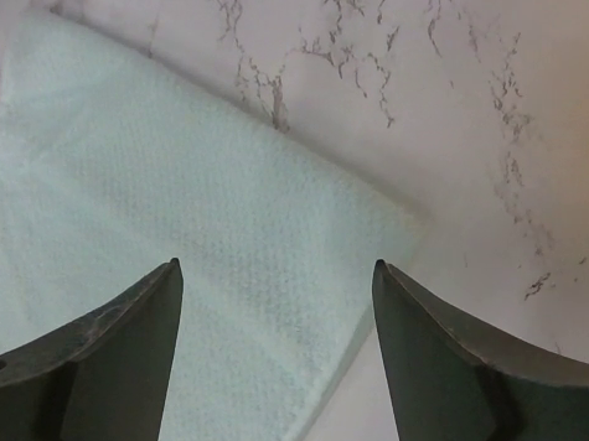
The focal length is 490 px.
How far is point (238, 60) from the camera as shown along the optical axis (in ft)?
0.731

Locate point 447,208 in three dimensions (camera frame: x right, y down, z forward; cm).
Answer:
(6.1, -0.5, 19.5)

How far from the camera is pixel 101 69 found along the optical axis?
0.253 meters

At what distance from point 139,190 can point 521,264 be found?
0.597 ft

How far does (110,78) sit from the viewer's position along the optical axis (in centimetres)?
25.1

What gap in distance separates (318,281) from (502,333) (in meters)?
0.128

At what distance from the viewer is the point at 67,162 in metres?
0.267

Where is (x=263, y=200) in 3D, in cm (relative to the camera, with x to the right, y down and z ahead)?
(-1.4, -0.9, 22.4)

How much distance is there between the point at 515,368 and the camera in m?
0.074

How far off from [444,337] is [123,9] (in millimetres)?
233

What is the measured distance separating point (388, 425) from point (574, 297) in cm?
9.2

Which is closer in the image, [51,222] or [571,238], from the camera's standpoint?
[571,238]

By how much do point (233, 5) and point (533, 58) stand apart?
130 millimetres

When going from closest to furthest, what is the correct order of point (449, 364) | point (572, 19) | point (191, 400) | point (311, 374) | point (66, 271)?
point (449, 364) → point (572, 19) → point (311, 374) → point (191, 400) → point (66, 271)

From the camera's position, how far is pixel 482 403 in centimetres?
7.1

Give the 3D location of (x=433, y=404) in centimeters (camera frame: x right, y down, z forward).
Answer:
(2.7, 3.5, 9.4)

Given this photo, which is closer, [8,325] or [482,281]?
[482,281]

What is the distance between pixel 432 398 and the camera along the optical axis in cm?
9.5

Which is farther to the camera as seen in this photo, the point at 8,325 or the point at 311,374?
the point at 8,325

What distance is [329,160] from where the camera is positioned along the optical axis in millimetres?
211

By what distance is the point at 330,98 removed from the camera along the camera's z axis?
0.685 feet

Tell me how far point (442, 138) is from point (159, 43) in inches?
5.71

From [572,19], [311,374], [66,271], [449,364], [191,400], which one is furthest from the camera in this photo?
[66,271]
